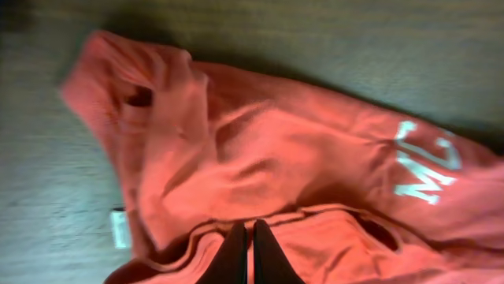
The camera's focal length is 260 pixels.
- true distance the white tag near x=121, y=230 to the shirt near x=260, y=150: 4.2in
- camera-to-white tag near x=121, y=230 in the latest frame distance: 6.6in
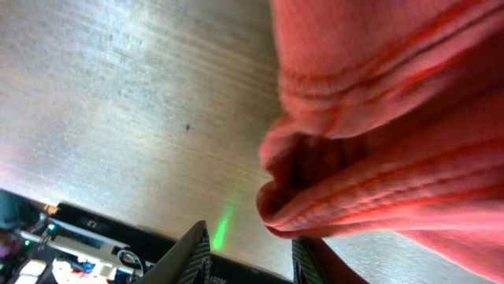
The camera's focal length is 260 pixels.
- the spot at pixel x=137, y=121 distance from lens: 3.9in
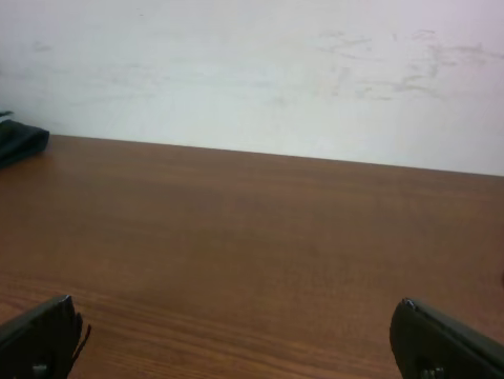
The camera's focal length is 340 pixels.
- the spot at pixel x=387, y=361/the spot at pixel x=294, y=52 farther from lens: the spot at pixel x=294, y=52
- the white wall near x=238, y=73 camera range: 22.9in
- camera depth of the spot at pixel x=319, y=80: 22.3in
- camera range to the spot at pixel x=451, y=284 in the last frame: 13.8in
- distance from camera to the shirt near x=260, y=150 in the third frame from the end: 5.6in
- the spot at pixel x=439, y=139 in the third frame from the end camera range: 6.3in
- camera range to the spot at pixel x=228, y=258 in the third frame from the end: 2.6in
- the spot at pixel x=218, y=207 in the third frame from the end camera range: 6.0in
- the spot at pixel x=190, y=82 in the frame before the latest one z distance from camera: 2.8in
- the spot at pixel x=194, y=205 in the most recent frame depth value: 18.5in
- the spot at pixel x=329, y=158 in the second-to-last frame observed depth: 3.0in
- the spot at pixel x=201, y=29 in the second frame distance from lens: 2.2in
